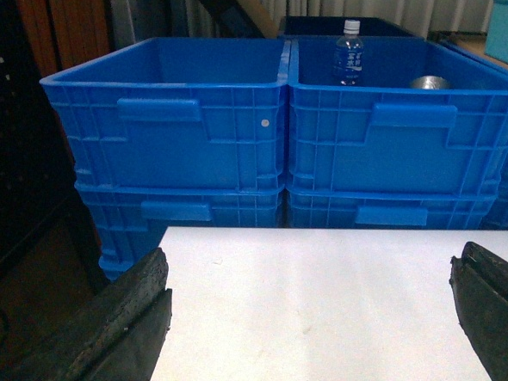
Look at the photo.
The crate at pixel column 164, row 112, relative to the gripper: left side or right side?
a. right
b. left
b. left
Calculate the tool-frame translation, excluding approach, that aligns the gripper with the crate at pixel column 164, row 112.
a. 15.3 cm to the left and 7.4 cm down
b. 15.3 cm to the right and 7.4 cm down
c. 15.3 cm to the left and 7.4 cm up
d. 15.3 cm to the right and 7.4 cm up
a. 15.3 cm to the left and 7.4 cm down
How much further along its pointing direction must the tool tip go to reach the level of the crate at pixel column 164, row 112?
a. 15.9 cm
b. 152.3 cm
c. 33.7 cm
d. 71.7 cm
c. 33.7 cm
